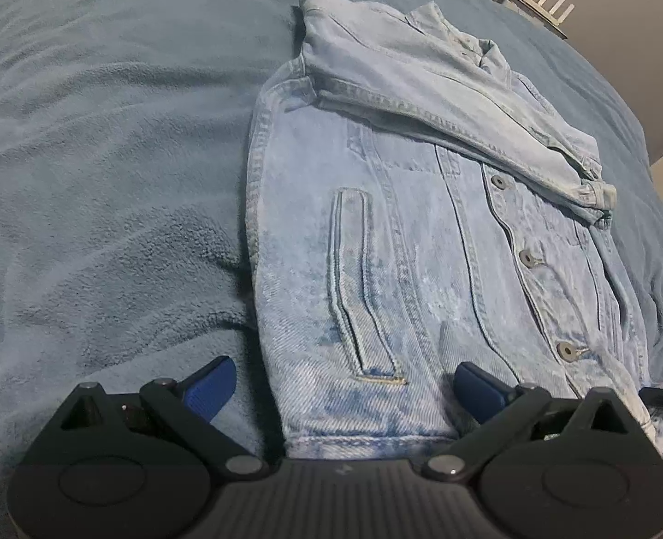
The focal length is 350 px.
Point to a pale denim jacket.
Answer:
(429,233)

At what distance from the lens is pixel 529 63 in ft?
1.76

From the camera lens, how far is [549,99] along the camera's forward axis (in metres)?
0.49

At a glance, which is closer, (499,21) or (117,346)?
(117,346)

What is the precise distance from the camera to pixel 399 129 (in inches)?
11.72

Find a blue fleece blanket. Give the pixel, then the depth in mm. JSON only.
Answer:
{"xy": [95, 182], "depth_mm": 179}

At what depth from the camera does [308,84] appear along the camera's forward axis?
266mm

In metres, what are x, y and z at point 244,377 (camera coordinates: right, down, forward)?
(-0.045, 0.055, 0.167)

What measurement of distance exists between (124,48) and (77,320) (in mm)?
259

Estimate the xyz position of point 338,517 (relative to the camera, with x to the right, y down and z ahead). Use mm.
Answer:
(1, 40, 46)

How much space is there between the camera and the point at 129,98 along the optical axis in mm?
215

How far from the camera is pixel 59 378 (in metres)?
0.13

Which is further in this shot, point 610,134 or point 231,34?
point 610,134

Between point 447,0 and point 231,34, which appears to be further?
point 447,0

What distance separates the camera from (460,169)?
1.010 ft

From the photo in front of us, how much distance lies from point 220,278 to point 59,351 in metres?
0.10

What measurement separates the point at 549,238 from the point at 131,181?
0.38 m

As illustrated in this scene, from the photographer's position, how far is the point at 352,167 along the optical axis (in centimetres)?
25.9

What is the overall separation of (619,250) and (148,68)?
615 mm
